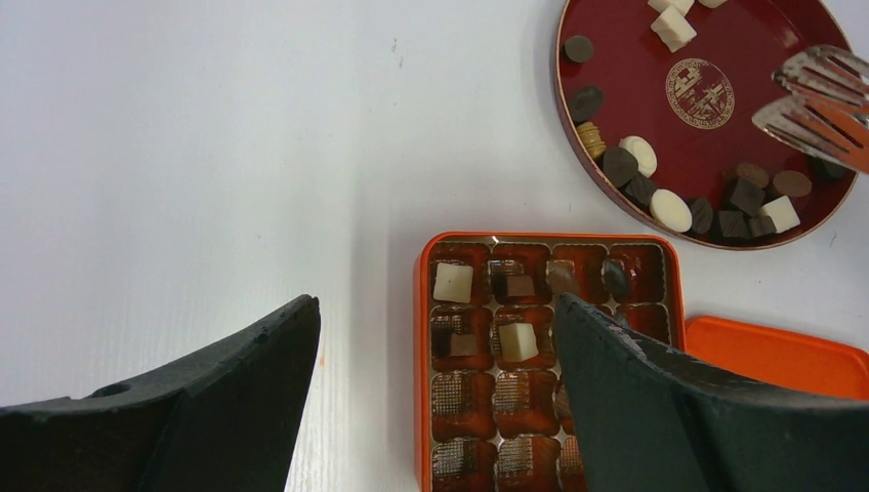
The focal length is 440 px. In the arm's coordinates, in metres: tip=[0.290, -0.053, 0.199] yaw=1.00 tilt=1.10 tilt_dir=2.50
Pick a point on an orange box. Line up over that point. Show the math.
Orange box: at (481, 386)
Where the gripper would land: (403, 325)
Offset right in the image ≈ 0.053 m
Offset up in the image ≈ -0.043 m
Image right, in the arm's axes = (cos(yaw), sin(yaw)) = (cos(1.00), sin(1.00)) = (0.540, 0.841)
Image up, in the arm's axes = (-sin(yaw), cos(yaw)) = (-0.841, 0.540)
Move = offset right × image right + offset up × image up = 0.053 × (0.540, 0.841) + (-0.043) × (-0.841, 0.540) = (0.065, 0.021) m
Target = tip + move = (0.290, -0.053) + (0.065, 0.021) = (0.355, -0.032) m
Distance to move = √(0.065² + 0.021²) = 0.068 m
Lined up already (within 0.02 m)? 0.068 ≥ 0.02, so no
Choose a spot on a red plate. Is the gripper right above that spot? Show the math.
Red plate: at (704, 137)
Where the gripper would land: (403, 325)
Offset right in the image ≈ 0.268 m
Offset up in the image ≈ 0.164 m
Image right, in the arm's axes = (cos(yaw), sin(yaw)) = (cos(1.00), sin(1.00)) = (0.540, 0.841)
Image up, in the arm's axes = (-sin(yaw), cos(yaw)) = (-0.841, 0.540)
Move = offset right × image right + offset up × image up = 0.268 × (0.540, 0.841) + 0.164 × (-0.841, 0.540) = (0.007, 0.314) m
Target = tip + move = (0.290, -0.053) + (0.007, 0.314) = (0.297, 0.261) m
Distance to move = √(0.007² + 0.314²) = 0.314 m
Lined up (within 0.02 m)? 0.314 ≥ 0.02, so no
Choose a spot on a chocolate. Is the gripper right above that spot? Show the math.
Chocolate: at (620, 166)
Where the gripper would land: (403, 325)
Offset right in the image ≈ 0.173 m
Offset up in the image ≈ 0.125 m
Image right, in the arm's axes = (cos(yaw), sin(yaw)) = (cos(1.00), sin(1.00)) = (0.540, 0.841)
Image up, in the arm's axes = (-sin(yaw), cos(yaw)) = (-0.841, 0.540)
Move = offset right × image right + offset up × image up = 0.173 × (0.540, 0.841) + 0.125 × (-0.841, 0.540) = (-0.012, 0.213) m
Target = tip + move = (0.290, -0.053) + (-0.012, 0.213) = (0.278, 0.160) m
Distance to move = √((-0.012)² + 0.213²) = 0.213 m
Lined up (within 0.02 m)? 0.213 ≥ 0.02, so no
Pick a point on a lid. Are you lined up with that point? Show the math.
Lid: at (788, 359)
Where the gripper would land: (403, 325)
Offset right in the image ≈ 0.326 m
Offset up in the image ≈ -0.031 m
Image right, in the arm's axes = (cos(yaw), sin(yaw)) = (cos(1.00), sin(1.00)) = (0.540, 0.841)
Image up, in the arm's axes = (-sin(yaw), cos(yaw)) = (-0.841, 0.540)
Move = offset right × image right + offset up × image up = 0.326 × (0.540, 0.841) + (-0.031) × (-0.841, 0.540) = (0.202, 0.257) m
Target = tip + move = (0.290, -0.053) + (0.202, 0.257) = (0.492, 0.204) m
Distance to move = √(0.202² + 0.257²) = 0.327 m
Lined up (within 0.02 m)? 0.327 ≥ 0.02, so no
